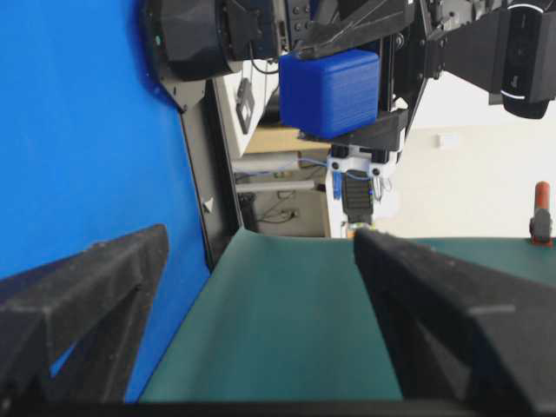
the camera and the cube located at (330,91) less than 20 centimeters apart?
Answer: no
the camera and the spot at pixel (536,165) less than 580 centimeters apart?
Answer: yes
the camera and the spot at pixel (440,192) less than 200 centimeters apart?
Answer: no
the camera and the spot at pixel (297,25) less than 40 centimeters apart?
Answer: no
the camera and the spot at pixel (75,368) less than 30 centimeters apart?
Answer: yes
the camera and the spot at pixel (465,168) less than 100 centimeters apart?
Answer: no
